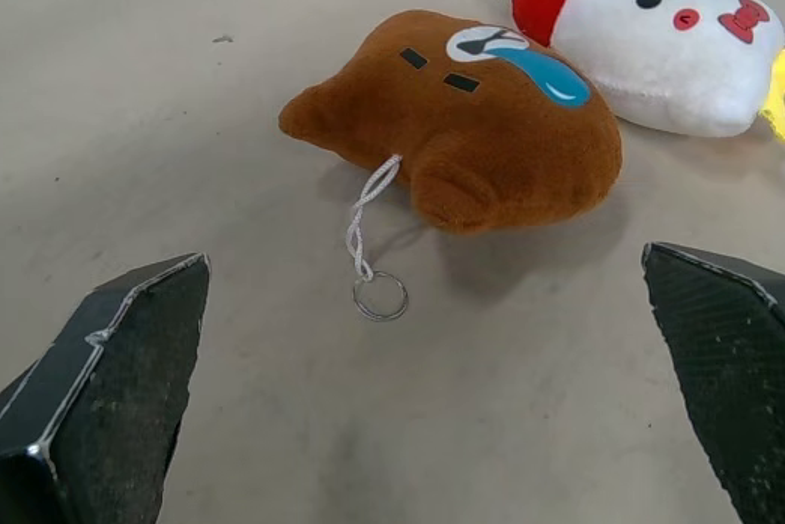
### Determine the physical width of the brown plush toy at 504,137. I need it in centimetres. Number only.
8.8

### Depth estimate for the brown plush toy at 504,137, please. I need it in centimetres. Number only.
17.0

